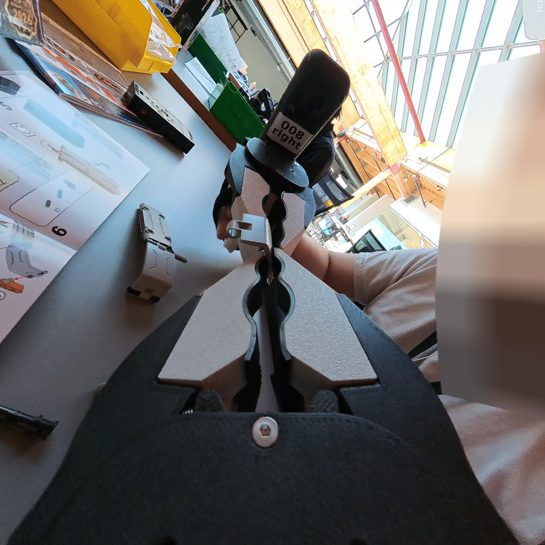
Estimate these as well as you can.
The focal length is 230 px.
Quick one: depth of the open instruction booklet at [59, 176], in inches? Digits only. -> 6.8
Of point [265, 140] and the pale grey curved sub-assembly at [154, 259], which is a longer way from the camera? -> point [265, 140]
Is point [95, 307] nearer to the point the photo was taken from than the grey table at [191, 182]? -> yes
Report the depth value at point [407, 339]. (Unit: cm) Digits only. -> 34.9
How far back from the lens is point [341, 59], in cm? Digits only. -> 474.6
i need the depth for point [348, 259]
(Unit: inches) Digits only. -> 18.5
